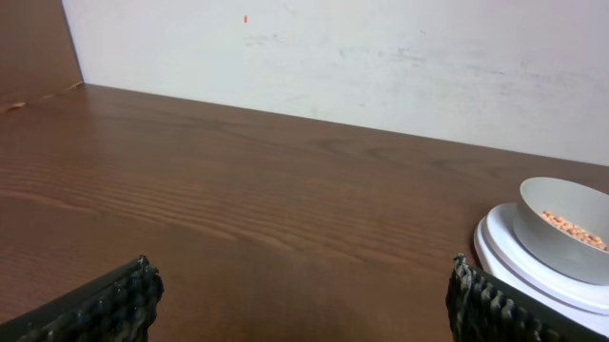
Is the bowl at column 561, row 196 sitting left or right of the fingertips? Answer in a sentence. In this image, the bowl at column 561, row 196 sits on the gripper's right.
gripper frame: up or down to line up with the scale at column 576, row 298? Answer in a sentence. To aim directly at the scale at column 576, row 298, the end effector must shift, in its own frame, down.
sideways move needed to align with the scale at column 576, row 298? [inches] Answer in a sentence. I need to move sideways to line up with the scale at column 576, row 298, and the move is 9.3 inches to the right.
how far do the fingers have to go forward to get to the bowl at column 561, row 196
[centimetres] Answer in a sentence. Ignoring sideways offset, the bowl at column 561, row 196 is ahead of the fingertips along the gripper's pointing direction by 22.0 centimetres.
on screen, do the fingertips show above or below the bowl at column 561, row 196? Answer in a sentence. In the 2D image, the fingertips are below the bowl at column 561, row 196.
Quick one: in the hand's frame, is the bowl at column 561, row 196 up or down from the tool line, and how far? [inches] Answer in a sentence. For the arm to point straight at the bowl at column 561, row 196, its up/down shift in the gripper's own frame is 4.0 inches down.
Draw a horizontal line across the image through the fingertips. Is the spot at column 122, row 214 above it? Yes.
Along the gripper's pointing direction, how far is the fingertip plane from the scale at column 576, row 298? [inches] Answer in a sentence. The scale at column 576, row 298 lies ahead of the gripper tips, along the gripper axis, by 4.8 inches.
